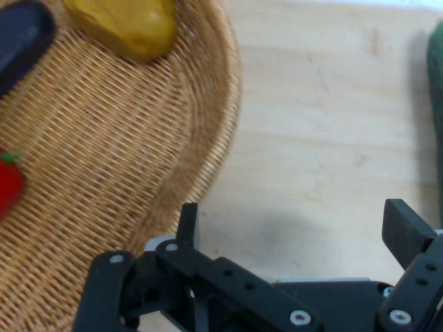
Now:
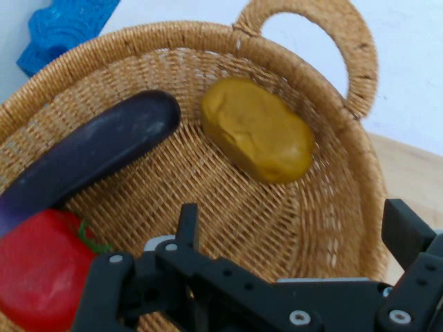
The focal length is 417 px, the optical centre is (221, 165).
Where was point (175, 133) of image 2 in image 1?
[57, 40]
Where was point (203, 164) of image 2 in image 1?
[90, 62]
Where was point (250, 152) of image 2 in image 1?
[114, 27]
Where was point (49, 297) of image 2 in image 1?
out of view
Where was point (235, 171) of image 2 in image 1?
[120, 60]
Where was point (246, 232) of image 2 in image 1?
[143, 113]
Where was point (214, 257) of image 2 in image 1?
[117, 140]
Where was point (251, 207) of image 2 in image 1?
[143, 89]
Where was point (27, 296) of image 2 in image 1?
out of view
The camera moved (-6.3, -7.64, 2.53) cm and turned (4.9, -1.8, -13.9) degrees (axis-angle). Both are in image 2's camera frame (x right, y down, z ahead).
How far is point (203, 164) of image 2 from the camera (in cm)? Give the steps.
Match in image 1: (90, 62)
Lens distortion: small
With the camera's turn undone = (90, 62) rotated by (-4.9, 1.8, 13.9) degrees = (130, 74)
Shift in y = 74 − 164 = -90 px
Pixels from centre = 74 − 165 = -91 px
Depth = (focal length × move down − pixels from centre × move ahead) / shift = (417 × (-7.64) − (-91) × 2.53) / (-90) = (-3185.88 − (-230.23)) / (-90) = -2955.65 / (-90) = 32.8 cm
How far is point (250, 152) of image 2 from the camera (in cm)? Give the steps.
Match in image 1: (114, 27)
Lens distortion: small
With the camera's turn undone = (114, 27) rotated by (-4.9, 1.8, 13.9) degrees = (161, 47)
Shift in y = 47 − 152 = -105 px
Pixels from centre = 47 − 165 = -118 px
Depth = (focal length × move down − pixels from centre × move ahead) / shift = (417 × (-7.64) − (-118) × 2.53) / (-105) = (-3185.88 − (-298.54)) / (-105) = -2887.34 / (-105) = 27.5 cm
